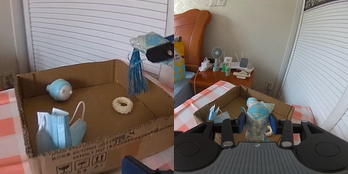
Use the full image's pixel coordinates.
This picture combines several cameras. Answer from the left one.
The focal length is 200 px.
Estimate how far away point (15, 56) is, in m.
1.07
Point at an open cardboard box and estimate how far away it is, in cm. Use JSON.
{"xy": [115, 144], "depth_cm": 25.2}
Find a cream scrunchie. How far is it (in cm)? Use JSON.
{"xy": [123, 105], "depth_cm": 39.4}
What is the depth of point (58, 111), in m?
0.27
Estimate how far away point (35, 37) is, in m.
0.98
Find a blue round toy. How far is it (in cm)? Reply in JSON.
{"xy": [60, 90], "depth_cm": 40.8}
